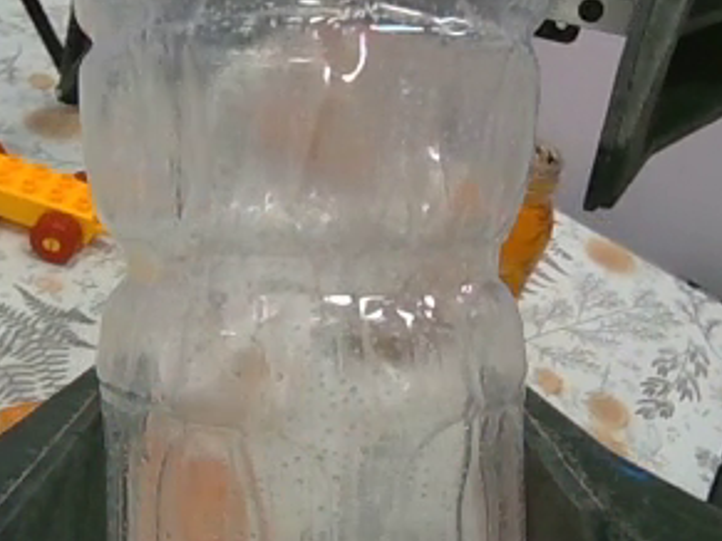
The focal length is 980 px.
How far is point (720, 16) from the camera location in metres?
0.19

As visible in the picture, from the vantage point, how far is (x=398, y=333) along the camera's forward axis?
10.4 cm

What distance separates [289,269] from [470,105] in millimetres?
27

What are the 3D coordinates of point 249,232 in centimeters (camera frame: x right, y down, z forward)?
(-1.2, -0.4, 10.1)

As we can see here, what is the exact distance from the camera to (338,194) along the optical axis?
10.1 centimetres

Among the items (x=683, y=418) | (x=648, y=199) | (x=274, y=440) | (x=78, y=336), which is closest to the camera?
(x=274, y=440)

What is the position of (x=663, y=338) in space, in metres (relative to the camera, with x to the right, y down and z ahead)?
(0.206, 0.047, 0.674)

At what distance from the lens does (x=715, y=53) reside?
0.20m

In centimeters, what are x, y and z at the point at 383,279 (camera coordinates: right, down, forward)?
(0.2, 0.1, 10.4)

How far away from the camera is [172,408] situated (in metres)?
0.10

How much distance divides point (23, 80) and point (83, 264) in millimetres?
200

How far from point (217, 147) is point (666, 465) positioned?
522mm

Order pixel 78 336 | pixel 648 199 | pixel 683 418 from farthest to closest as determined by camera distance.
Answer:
pixel 648 199, pixel 683 418, pixel 78 336

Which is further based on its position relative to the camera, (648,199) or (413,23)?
(648,199)

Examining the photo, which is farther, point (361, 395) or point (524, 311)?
point (524, 311)

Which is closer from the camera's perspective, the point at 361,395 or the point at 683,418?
the point at 361,395

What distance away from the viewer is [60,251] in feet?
1.75

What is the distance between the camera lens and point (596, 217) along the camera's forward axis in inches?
31.70

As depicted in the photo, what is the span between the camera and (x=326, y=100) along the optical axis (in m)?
0.10

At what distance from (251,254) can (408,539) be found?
0.113 feet

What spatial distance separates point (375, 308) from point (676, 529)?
3.6 centimetres

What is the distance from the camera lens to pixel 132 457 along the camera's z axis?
0.359 feet
